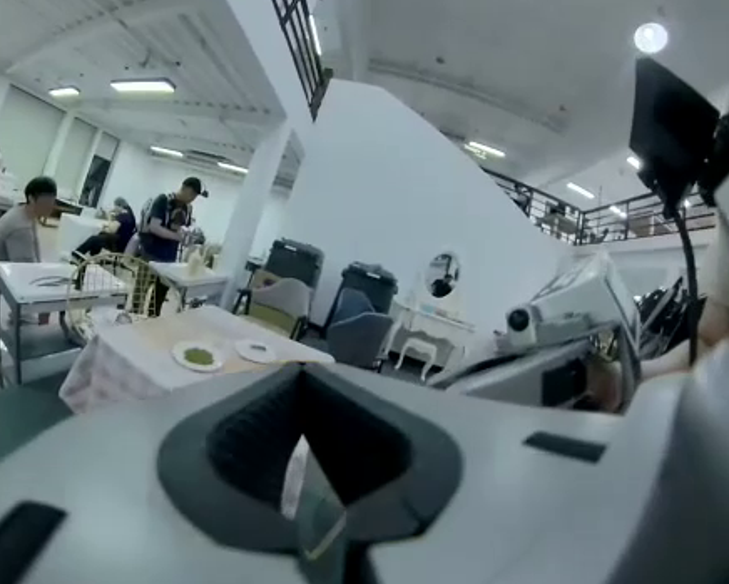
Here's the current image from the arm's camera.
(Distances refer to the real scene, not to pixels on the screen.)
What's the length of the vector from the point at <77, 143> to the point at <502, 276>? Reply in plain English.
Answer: The distance is about 806 cm.
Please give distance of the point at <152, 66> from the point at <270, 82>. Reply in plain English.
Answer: They're about 168 cm apart.
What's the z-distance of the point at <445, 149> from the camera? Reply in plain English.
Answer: It's 313 cm away.
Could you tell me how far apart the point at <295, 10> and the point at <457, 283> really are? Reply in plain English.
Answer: They're about 370 cm apart.
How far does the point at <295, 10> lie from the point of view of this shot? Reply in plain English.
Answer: That's 155 cm.
